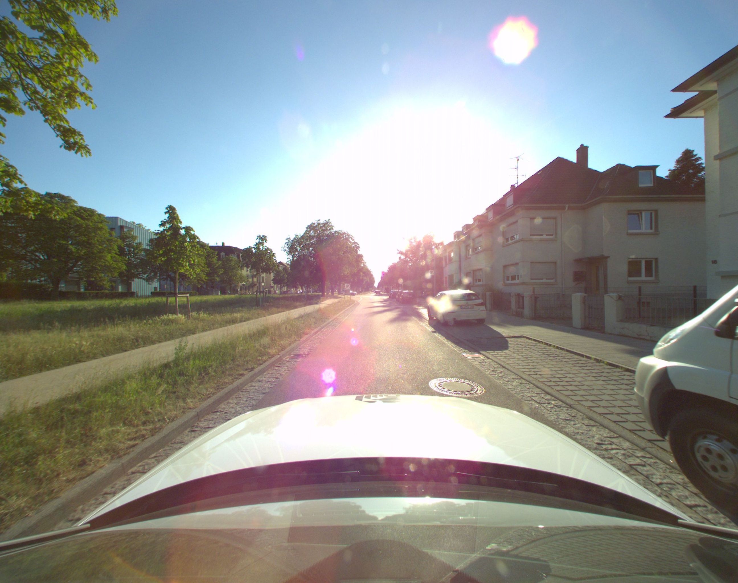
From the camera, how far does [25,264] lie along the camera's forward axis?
2979 cm

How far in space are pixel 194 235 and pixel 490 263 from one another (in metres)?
21.5

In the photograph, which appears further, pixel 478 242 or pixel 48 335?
pixel 478 242

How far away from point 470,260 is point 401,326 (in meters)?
21.3

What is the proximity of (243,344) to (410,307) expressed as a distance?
683 inches

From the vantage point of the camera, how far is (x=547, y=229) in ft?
62.6

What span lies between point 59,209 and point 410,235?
6449 cm

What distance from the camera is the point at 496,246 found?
23217 millimetres

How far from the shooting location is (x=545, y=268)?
62.6 feet

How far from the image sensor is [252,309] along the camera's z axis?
16.3m

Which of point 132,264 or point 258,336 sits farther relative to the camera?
point 132,264

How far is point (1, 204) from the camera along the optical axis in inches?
244

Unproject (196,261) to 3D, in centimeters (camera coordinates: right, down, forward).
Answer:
(-752, -119, 1168)

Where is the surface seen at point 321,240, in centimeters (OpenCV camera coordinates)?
(-729, -668, 3790)

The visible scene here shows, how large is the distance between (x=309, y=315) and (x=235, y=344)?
7417 mm

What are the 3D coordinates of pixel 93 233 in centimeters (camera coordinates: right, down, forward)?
(-2824, -559, 2780)

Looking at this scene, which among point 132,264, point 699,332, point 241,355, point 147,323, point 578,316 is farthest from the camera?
point 132,264

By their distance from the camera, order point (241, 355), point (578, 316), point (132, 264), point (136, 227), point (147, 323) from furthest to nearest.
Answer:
point (136, 227), point (132, 264), point (578, 316), point (147, 323), point (241, 355)

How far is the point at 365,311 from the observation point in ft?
60.9

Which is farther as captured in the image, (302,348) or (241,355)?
(302,348)

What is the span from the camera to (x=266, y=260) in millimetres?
19114

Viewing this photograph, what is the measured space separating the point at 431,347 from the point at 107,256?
35.5 meters

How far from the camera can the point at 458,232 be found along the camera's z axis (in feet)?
122
